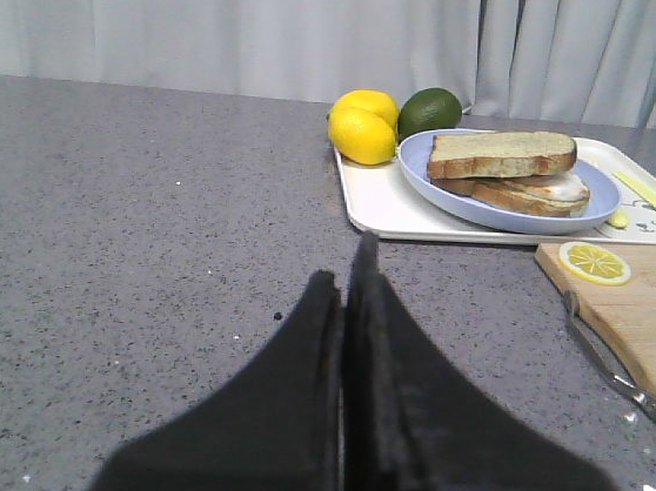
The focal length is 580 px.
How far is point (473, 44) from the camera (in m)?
0.80
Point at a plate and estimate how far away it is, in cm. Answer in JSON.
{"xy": [415, 149], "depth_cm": 63.2}
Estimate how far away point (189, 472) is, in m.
0.05
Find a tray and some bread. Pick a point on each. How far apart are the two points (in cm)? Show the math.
Tray: pixel (383, 206), depth ≈ 55.9 cm
Bread: pixel (501, 153), depth ≈ 55.6 cm
Offset in the image plane ≈ 12.4 cm
Depth offset = 55.9 − 55.6 = 0.3 cm
Distance = √(offset in the image plane² + depth offset²) = √(12.4² + 0.3²) = 12.4 cm
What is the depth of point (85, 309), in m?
0.38
